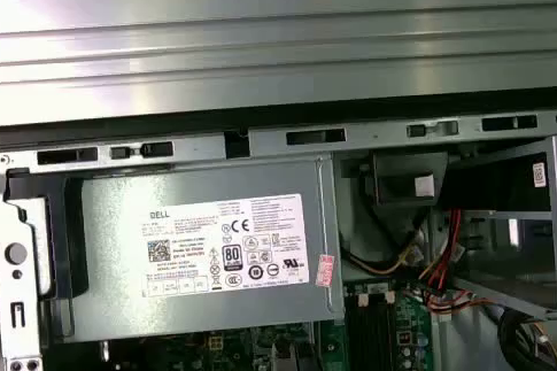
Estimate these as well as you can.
Please, the length of the white label at column 229, row 245? (in metres)
I'd put the white label at column 229, row 245 at 0.078 meters.

How wide is the white label at column 229, row 245 from the gripper's point of view? (in metres)
I'd put it at 0.042 meters.

